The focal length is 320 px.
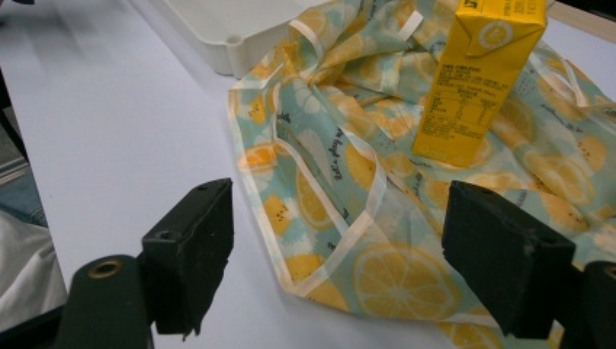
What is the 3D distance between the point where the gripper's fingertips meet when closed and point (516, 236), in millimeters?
57

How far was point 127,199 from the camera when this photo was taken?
8.85 inches

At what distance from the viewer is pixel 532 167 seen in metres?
0.215

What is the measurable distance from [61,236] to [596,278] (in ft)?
0.877

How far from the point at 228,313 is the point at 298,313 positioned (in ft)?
0.128

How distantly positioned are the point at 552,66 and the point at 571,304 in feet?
0.833

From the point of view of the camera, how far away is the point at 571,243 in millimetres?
65

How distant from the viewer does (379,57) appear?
0.883 feet

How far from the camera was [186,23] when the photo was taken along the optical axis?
0.291 meters

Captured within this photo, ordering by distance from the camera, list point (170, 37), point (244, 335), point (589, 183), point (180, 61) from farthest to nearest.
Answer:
point (170, 37) > point (180, 61) > point (589, 183) > point (244, 335)

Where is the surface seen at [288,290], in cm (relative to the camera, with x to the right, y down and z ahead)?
(-1.0, 6.3, 17.2)

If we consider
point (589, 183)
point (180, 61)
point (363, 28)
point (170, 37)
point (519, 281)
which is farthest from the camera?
point (170, 37)

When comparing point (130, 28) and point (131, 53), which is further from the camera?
point (130, 28)

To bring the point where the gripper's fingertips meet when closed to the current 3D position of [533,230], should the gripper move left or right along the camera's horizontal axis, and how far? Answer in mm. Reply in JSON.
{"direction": "right", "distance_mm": 41}

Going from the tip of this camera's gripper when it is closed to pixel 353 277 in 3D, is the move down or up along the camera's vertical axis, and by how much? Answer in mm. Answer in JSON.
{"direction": "down", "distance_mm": 45}

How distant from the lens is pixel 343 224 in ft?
0.570

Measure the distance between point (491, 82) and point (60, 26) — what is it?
46.1 centimetres

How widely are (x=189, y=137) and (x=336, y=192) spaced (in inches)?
5.70

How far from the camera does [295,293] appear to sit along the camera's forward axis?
0.168 meters

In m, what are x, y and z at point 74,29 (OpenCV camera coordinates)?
(-0.273, -0.170, 0.368)

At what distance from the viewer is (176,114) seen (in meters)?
0.275

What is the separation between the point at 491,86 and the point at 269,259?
16.3 centimetres

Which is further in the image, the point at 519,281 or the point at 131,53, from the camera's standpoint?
the point at 131,53

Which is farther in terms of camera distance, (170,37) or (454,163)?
(170,37)

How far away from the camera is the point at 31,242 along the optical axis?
292 mm

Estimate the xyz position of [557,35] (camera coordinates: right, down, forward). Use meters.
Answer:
(0.260, -0.145, 0.327)

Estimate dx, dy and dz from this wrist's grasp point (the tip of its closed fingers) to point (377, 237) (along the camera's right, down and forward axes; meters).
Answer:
(0.024, 0.023, 0.036)
